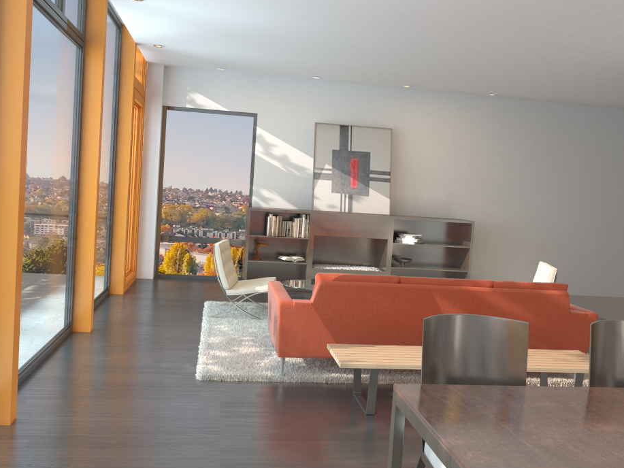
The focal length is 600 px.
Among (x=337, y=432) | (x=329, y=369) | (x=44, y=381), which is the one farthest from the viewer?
(x=329, y=369)

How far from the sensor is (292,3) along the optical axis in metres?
5.43

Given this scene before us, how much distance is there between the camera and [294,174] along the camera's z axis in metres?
9.26

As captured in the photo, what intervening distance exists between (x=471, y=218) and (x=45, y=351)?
693 cm

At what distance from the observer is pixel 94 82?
551 centimetres

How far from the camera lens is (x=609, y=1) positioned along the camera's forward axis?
15.9ft

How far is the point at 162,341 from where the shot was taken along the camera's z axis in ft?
18.2

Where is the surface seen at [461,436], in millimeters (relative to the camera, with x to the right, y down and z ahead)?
(485, 656, 1973)

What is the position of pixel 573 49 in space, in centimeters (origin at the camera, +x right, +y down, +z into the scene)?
(280, -197, 644)

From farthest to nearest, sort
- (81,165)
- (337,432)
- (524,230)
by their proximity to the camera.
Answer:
(524,230) → (81,165) → (337,432)

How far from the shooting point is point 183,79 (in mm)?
8895

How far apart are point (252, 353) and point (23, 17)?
315 cm

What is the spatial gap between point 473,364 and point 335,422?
148cm

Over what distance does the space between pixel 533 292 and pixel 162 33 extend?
489cm

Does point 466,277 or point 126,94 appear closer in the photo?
point 126,94

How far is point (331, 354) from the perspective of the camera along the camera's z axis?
428 centimetres

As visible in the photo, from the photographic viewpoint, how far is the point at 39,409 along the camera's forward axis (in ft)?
12.3

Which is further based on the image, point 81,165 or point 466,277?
point 466,277

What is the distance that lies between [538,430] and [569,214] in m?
8.74

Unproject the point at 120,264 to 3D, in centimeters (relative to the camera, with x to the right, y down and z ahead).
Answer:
(-241, 39, 758)

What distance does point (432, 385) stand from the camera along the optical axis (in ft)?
8.15

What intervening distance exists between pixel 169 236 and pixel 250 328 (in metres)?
3.51
